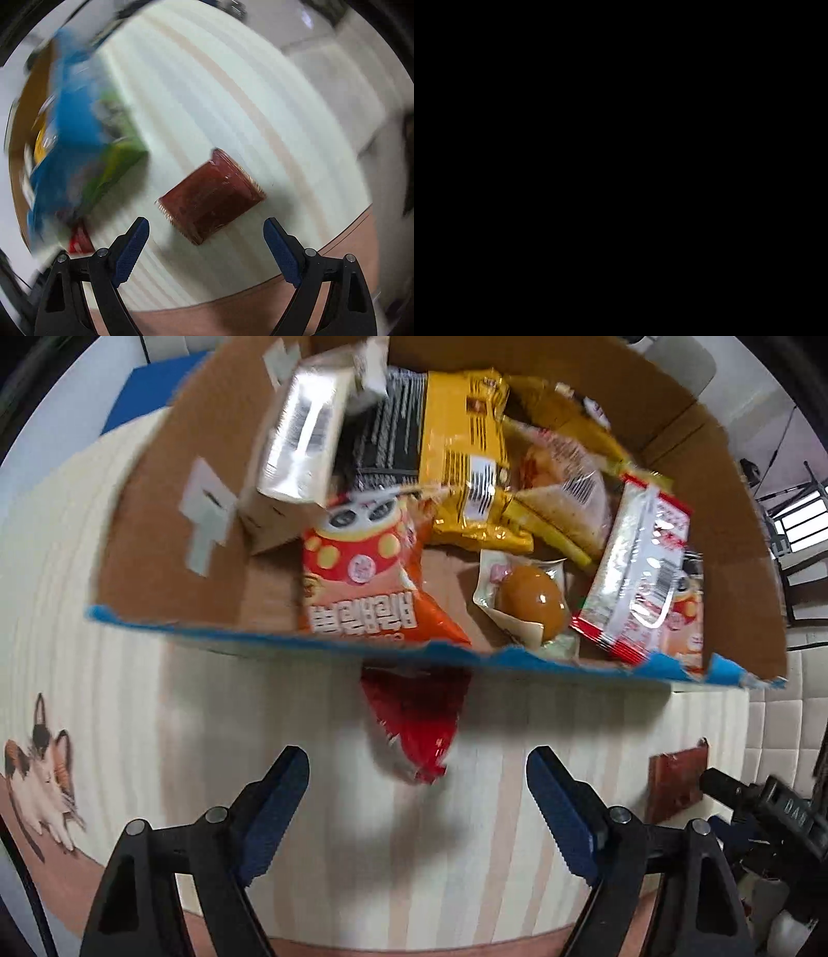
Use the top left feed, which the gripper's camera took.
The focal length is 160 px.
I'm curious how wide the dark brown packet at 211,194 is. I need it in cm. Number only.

6.1

